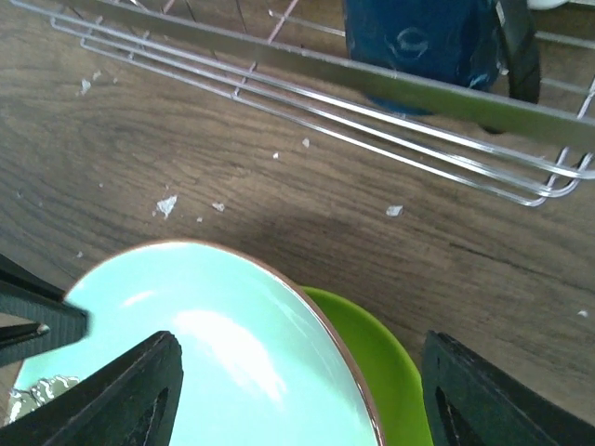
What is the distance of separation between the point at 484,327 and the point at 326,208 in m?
0.111

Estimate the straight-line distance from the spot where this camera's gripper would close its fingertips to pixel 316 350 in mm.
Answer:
53

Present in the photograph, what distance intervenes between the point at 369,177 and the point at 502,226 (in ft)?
0.267

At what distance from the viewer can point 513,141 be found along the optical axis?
0.215 meters

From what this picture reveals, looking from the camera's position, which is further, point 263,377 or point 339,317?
point 339,317

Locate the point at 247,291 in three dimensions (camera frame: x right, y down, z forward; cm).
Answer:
(-2.1, 3.0, 15.9)

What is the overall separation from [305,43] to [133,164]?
0.542 feet

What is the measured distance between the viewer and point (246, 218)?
0.806 feet

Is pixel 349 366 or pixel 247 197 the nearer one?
pixel 349 366

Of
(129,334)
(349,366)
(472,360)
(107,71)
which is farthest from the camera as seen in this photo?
(107,71)

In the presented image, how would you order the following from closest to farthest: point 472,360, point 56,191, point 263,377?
point 472,360
point 263,377
point 56,191

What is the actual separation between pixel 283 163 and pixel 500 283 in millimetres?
151

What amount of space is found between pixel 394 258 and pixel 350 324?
4.7 cm

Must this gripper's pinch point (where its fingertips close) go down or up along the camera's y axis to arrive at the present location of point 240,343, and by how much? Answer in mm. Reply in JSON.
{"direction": "down", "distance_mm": 21}

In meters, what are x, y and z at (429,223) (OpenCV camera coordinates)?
(0.079, 0.000, 0.214)

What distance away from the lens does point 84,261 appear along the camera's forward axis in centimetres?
27.0

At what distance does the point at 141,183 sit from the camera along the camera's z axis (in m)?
0.279

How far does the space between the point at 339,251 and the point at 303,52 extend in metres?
0.122

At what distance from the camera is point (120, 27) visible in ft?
1.123

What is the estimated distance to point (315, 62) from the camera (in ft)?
0.437

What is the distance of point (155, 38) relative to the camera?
324mm

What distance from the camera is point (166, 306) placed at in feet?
0.598

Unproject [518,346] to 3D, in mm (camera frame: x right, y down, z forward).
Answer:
(113, 63, 183)

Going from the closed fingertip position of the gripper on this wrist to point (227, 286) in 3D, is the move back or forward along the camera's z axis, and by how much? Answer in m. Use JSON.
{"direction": "forward", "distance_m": 0.069}

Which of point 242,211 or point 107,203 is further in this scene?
point 107,203

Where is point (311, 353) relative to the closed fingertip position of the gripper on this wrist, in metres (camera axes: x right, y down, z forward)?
(0.005, 0.019, 0.052)

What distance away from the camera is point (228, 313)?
0.169 meters
